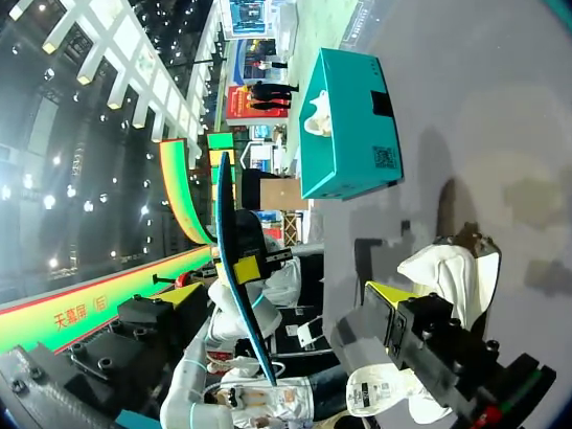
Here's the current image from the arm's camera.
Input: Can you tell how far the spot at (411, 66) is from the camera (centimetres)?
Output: Roughly 28.5 centimetres.
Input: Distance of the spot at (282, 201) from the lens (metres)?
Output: Roughly 5.142 metres.
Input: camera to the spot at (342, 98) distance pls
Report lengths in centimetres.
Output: Roughly 37.0 centimetres.
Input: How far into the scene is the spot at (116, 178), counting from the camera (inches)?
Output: Roughly 187.7 inches.
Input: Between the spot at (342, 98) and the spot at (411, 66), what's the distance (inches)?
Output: Roughly 6.0 inches.
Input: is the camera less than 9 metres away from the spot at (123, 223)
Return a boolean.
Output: True
